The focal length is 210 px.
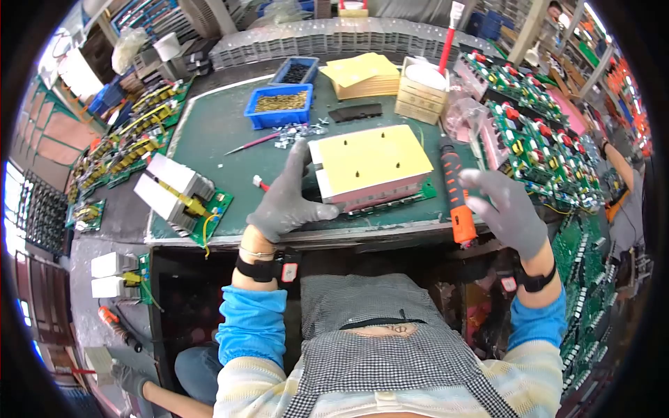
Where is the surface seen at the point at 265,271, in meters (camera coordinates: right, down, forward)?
(-0.105, 0.101, 0.310)

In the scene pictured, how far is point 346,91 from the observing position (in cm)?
46.6

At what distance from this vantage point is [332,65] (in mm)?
458

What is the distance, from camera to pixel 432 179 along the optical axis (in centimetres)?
39.6

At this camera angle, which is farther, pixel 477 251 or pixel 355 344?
pixel 477 251

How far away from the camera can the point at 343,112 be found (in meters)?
0.463

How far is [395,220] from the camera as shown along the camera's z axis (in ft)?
1.209

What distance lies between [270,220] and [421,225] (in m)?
0.258

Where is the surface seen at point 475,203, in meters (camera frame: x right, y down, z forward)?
(0.189, -0.003, 0.239)

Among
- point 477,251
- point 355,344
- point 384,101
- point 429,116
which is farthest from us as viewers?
point 477,251

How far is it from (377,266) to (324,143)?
0.461 meters

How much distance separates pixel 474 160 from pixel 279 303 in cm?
49.9

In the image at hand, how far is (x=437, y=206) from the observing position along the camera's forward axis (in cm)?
37.3

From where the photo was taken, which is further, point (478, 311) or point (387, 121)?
point (478, 311)

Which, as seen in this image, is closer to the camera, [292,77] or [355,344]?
[355,344]

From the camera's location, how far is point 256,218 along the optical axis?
11.88 inches

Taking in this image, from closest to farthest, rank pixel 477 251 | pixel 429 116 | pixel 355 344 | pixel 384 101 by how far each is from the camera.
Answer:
1. pixel 355 344
2. pixel 429 116
3. pixel 384 101
4. pixel 477 251

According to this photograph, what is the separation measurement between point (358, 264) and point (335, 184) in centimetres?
36.2

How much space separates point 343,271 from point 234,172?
0.385 meters

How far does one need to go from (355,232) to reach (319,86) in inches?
16.22

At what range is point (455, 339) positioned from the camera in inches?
8.74

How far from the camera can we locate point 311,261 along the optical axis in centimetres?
60.2

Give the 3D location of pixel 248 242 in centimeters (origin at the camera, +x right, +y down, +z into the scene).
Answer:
(-12.8, 5.5, 30.6)
